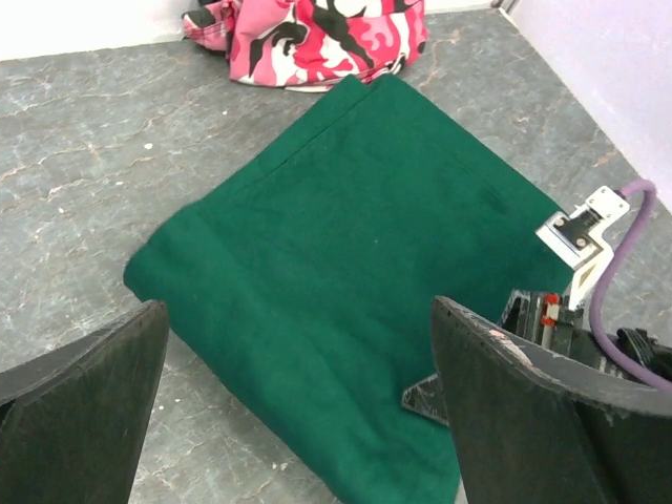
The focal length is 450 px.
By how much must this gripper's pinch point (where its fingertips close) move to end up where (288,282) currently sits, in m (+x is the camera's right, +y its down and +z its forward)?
(-0.030, 0.008, 0.251)

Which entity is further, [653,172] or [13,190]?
[653,172]

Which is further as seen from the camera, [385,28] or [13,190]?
[385,28]

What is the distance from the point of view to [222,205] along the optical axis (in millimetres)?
414

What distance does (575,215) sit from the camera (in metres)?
0.318

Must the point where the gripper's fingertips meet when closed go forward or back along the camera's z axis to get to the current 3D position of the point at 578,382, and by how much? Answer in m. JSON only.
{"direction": "back", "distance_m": 0.066}

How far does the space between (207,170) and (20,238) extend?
0.185m

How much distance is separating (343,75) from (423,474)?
0.438 metres

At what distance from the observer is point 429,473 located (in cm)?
35.0

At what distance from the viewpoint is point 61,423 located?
0.079m

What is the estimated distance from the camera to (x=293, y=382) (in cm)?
33.6

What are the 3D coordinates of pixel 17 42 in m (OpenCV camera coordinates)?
(-0.349, -0.229, 0.468)

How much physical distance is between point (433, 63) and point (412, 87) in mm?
71

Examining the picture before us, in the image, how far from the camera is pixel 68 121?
1.467 feet

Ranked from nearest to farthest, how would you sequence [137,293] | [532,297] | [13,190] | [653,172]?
[532,297] < [137,293] < [13,190] < [653,172]

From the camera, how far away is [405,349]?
0.405m

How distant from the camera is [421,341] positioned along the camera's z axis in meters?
0.413

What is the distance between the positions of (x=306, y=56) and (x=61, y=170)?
30.5 cm

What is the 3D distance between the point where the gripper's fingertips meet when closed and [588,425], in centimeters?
9.4

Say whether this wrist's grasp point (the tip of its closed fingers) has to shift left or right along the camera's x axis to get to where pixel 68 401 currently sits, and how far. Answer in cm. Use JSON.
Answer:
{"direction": "left", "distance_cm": 3.8}

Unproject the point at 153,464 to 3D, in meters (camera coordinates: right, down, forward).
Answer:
(-0.140, 0.163, 0.336)

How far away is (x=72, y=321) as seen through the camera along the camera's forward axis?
14.30 inches

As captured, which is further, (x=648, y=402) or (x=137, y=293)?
(x=137, y=293)

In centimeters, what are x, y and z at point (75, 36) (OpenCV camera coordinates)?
(-29.8, -24.6, 49.4)

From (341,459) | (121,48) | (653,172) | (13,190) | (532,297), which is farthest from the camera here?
(653,172)

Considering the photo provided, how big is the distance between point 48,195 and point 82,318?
128mm

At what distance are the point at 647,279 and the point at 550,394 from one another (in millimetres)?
616
